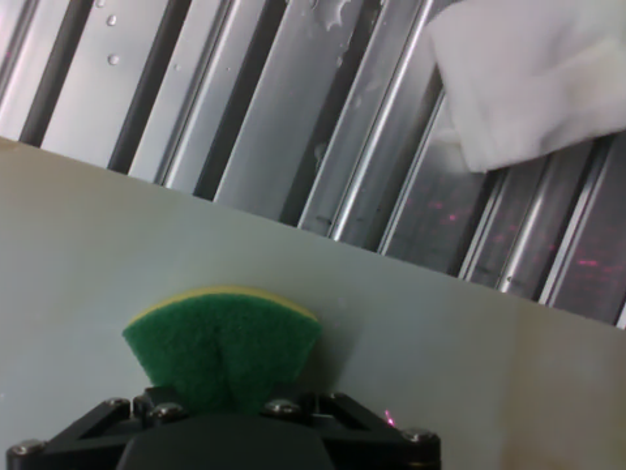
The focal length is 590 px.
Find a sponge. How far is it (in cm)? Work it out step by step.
Position in the image: (221, 341)
Edge pixels: (133, 350), (309, 350)
Apparent size = 309 - 133 = 176 px
Actual size: about 5.4 cm
Depth = focal length * actual size / apparent size = 590 * 5.4 / 176 = 18.1 cm
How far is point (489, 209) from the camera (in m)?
0.266
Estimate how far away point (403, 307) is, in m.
0.266
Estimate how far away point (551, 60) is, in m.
0.236
